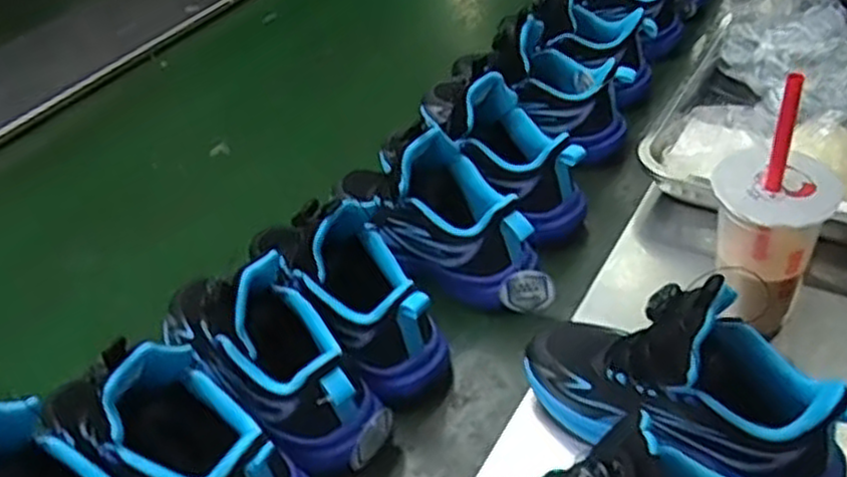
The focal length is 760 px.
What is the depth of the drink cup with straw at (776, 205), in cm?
56.5
